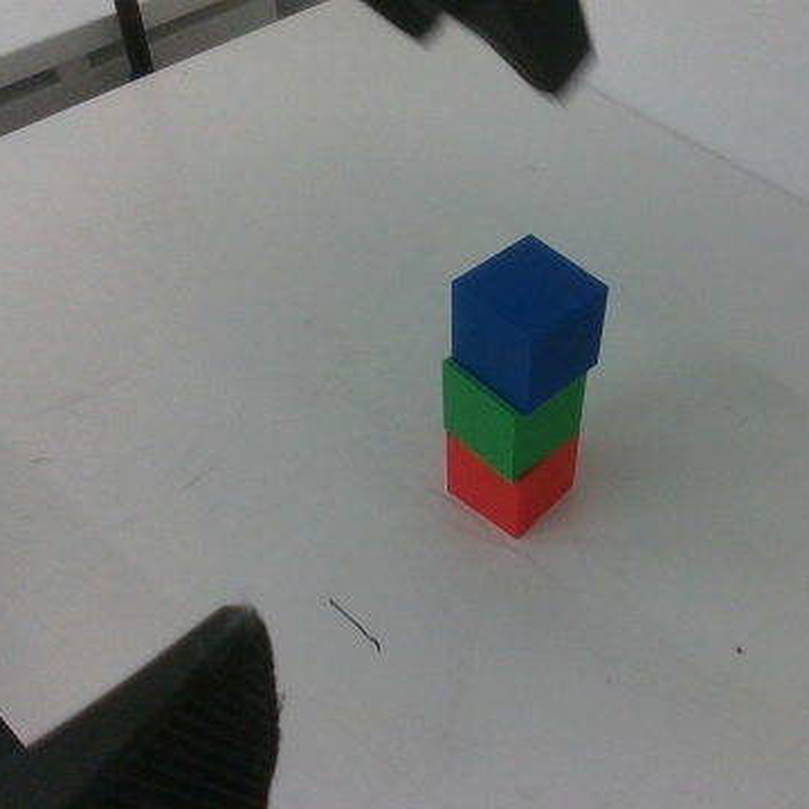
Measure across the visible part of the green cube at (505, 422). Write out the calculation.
Actual span ≈ 6.8 cm
Endpoints: (443, 414), (577, 432)
Apparent span = √((577 − 443)² + (432 − 414)²) = 135 px
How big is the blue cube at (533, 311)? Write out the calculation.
Actual span ≈ 7.0 cm
Endpoints: (480, 381), (572, 262)
Apparent span = √((572 − 480)² + (381 − 262)²) = 150 px
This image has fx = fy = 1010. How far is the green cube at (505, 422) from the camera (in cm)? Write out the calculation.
Depth = focal length × actual span ÷ apparent span = 1010 × 6.8 ÷ 135 = 50.9 cm
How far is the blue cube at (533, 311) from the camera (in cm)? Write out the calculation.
Depth = focal length × actual span ÷ apparent span = 1010 × 7.0 ÷ 150 = 47.1 cm
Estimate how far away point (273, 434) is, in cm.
57.8
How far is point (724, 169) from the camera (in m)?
0.759
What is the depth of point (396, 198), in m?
0.712
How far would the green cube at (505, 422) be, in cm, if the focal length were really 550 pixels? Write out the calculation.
Depth = focal length × actual span ÷ apparent span = 550 × 6.8 ÷ 135 = 27.7 cm
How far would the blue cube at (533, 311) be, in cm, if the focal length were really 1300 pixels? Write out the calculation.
Depth = focal length × actual span ÷ apparent span = 1300 × 7.0 ÷ 150 = 60.7 cm
